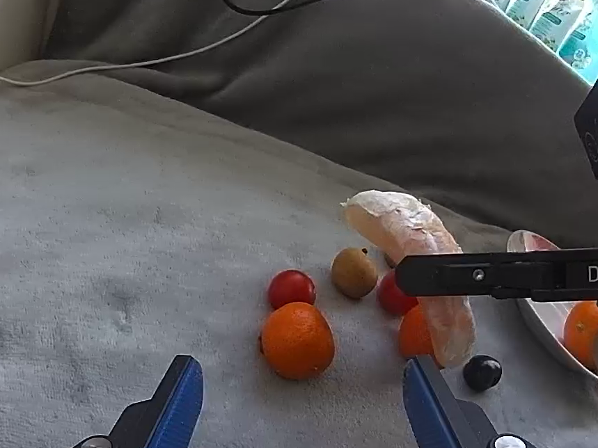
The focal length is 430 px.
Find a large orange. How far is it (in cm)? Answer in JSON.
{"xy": [298, 344], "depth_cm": 19.0}
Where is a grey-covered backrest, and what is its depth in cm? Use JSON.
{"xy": [406, 81], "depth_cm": 36.0}
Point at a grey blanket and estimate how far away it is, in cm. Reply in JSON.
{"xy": [62, 238], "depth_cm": 19.4}
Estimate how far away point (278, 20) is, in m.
0.323
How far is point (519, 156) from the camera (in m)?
0.411
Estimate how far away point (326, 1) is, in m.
0.312
